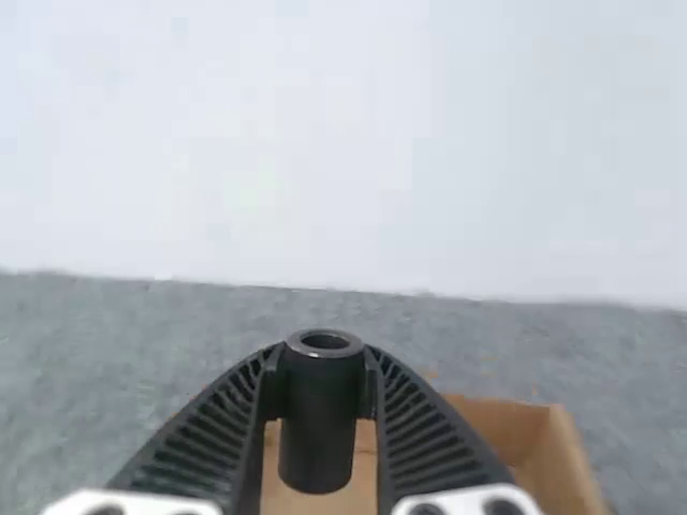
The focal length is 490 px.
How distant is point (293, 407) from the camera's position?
0.118 metres

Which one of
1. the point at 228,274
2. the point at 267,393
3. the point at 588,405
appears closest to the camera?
the point at 267,393

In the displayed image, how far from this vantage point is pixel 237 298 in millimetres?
394

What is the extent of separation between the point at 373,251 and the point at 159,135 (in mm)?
179

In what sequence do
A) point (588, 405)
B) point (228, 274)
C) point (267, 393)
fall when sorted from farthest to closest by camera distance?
point (228, 274)
point (588, 405)
point (267, 393)

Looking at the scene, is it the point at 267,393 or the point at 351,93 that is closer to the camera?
the point at 267,393

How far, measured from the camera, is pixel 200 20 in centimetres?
30.3

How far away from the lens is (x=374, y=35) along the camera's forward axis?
0.957ft

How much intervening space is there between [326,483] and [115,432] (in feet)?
0.691

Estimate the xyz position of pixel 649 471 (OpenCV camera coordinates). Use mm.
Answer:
(162, 113, 252)

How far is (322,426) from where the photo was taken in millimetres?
118

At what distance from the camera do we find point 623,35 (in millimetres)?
265

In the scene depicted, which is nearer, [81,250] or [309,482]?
[309,482]

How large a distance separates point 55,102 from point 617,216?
1.319 feet

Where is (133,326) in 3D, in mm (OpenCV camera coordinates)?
(-156, 54, 370)

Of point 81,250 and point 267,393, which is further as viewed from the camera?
point 81,250

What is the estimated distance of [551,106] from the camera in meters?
0.295

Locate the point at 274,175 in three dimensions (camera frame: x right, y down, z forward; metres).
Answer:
(-0.047, -0.058, 0.355)

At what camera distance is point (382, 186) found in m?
0.346

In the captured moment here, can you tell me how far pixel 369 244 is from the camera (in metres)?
0.374

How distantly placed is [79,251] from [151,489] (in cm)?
40.0

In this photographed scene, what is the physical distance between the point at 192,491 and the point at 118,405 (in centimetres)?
25.8

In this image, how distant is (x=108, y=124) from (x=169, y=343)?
6.49 inches
